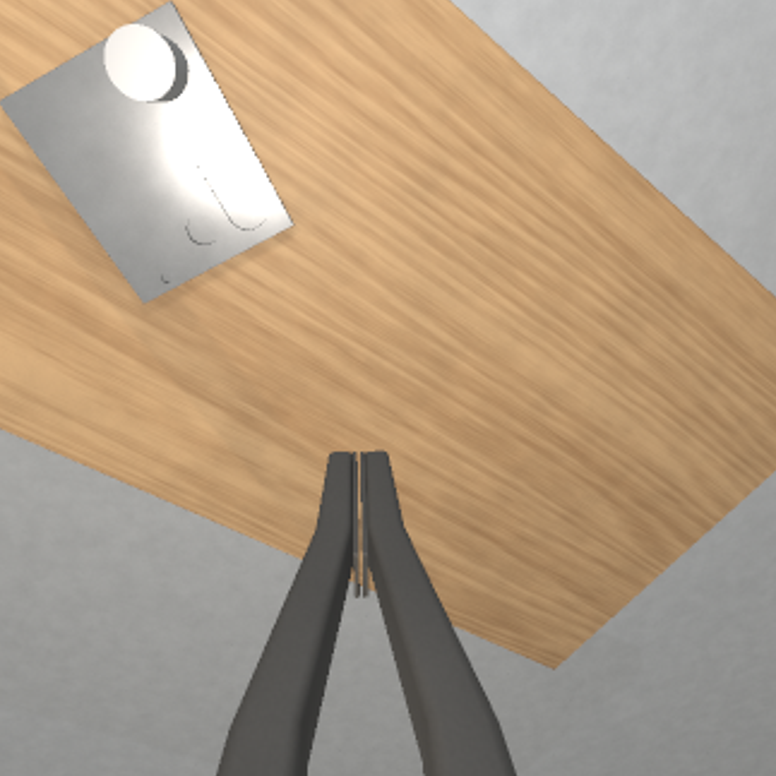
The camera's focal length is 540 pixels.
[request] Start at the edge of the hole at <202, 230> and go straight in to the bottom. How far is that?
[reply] 0.6 cm
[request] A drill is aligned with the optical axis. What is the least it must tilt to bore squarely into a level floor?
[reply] 29°
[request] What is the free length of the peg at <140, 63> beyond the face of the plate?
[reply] 5.3 cm
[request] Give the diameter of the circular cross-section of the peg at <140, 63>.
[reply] 4.9 cm
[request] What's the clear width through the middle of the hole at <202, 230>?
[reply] 2.8 cm
